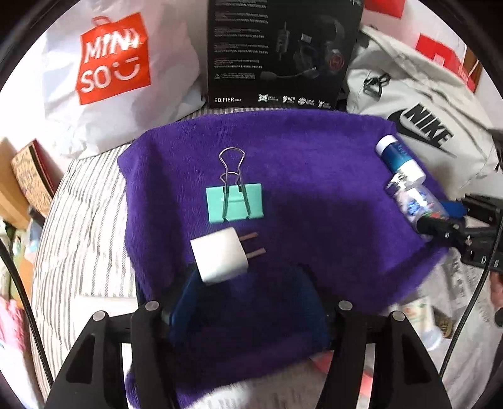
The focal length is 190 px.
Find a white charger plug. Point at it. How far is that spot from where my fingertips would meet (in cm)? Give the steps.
Where the fingertips would meet: pixel (248, 268), depth ≈ 13.1 cm
White charger plug: pixel (220, 256), depth ≈ 10.6 cm
Forward = object depth − fingertip depth = 10.6 − 13.1 = -2.5 cm
Right of the fingertips ≈ -1.5 cm
Down from the fingertips ≈ -1.4 cm
Straight-line distance = √(forward² + right² + down²) = √((-2.5)² + (-1.5)² + (-1.4)²) = 3.2 cm
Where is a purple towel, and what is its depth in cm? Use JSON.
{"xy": [330, 219], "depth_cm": 15.3}
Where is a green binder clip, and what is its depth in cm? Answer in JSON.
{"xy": [240, 200], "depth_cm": 14.1}
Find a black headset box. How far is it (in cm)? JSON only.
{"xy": [275, 53], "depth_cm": 18.2}
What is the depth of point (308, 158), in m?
0.193
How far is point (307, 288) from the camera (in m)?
0.091
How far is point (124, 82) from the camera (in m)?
0.121
